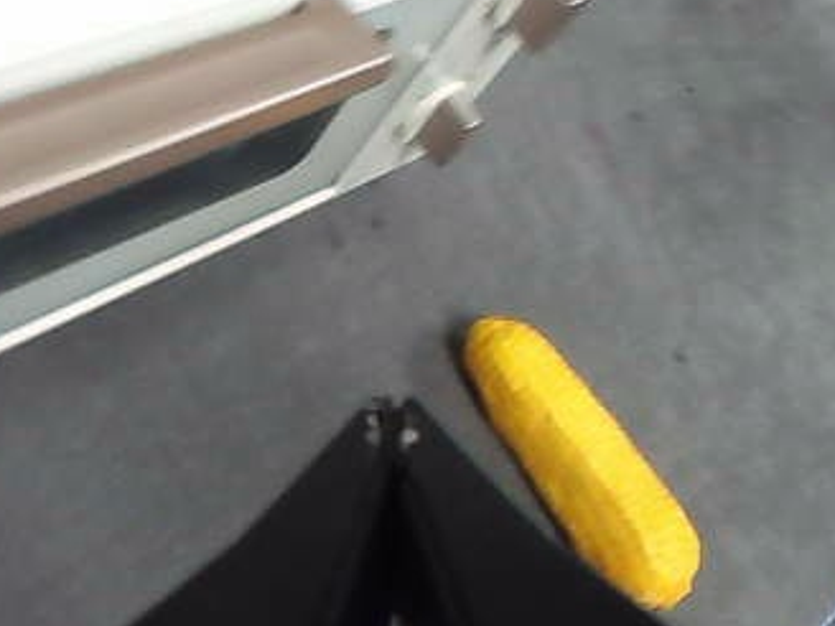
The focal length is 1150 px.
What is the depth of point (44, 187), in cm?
23.9
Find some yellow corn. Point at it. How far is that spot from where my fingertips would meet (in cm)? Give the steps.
Where the fingertips would meet: at (400, 482), depth ~ 12.3 cm
Yellow corn: at (617, 510), depth ~ 45.1 cm
Forward = object depth - fingertip depth = 45.1 - 12.3 = 32.8 cm
Right of the fingertips ~ 8.7 cm
Down from the fingertips ~ 9.0 cm
Distance = sqrt(forward**2 + right**2 + down**2) = sqrt(32.8**2 + 8.7**2 + 9.0**2) = 35.1 cm
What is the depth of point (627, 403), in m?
0.534
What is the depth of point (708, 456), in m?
0.539
